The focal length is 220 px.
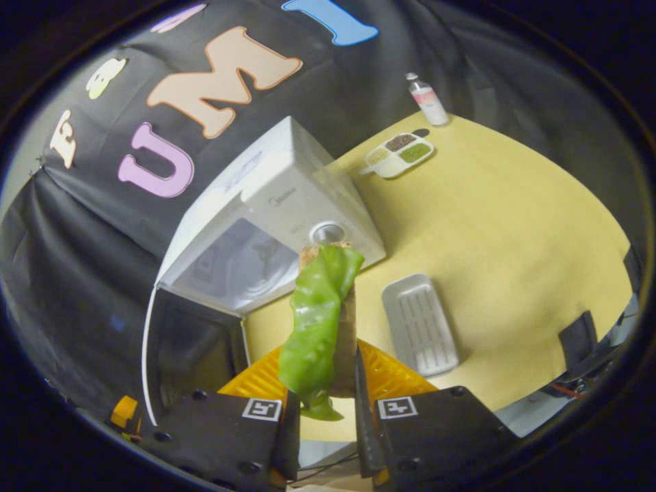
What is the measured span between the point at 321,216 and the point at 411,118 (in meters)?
0.540

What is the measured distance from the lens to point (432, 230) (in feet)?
1.084

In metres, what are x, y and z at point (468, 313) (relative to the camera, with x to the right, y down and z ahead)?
(0.185, 0.099, 0.231)

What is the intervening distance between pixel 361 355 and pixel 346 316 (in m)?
0.028

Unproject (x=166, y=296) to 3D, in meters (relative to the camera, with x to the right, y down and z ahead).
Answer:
(-0.336, 0.118, 0.353)

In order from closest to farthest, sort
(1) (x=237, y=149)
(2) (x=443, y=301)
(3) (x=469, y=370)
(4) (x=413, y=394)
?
1. (4) (x=413, y=394)
2. (3) (x=469, y=370)
3. (2) (x=443, y=301)
4. (1) (x=237, y=149)

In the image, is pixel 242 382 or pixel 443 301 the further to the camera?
pixel 443 301

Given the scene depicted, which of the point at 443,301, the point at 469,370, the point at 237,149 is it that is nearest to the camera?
the point at 469,370

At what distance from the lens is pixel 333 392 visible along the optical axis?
0.093 metres

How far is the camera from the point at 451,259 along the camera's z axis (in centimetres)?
28.6

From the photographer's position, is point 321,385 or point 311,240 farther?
point 311,240

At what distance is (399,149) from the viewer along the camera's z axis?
1.514 ft

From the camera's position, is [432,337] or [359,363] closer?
[359,363]

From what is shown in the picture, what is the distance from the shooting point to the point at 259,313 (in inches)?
19.21

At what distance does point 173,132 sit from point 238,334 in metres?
0.679

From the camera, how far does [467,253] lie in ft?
0.896

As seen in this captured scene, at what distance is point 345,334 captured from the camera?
0.118 m

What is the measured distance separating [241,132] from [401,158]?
0.443 meters

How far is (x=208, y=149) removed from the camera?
0.528 meters

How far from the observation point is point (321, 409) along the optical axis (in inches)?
3.28

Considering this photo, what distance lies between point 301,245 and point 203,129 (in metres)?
0.529

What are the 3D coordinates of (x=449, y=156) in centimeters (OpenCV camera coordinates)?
(25.6, -21.4, 37.2)

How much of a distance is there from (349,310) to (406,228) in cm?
27.9
